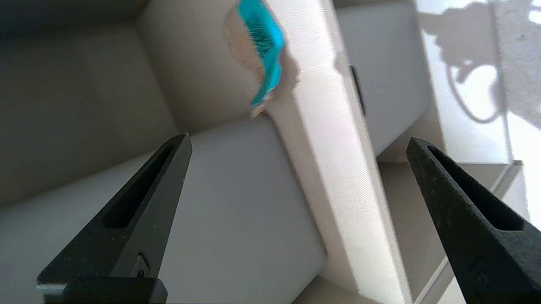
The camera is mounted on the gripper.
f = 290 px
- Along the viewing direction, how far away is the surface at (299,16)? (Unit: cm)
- It's 27.8 centimetres away.
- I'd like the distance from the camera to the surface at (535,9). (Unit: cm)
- The camera is 46.4 centimetres from the surface at (535,9).
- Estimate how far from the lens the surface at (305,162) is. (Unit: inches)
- Estimated at 13.9 inches.
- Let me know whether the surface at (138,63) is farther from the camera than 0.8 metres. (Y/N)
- N
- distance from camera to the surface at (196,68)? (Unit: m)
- 0.450 metres from the camera.
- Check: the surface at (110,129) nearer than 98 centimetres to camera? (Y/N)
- Y
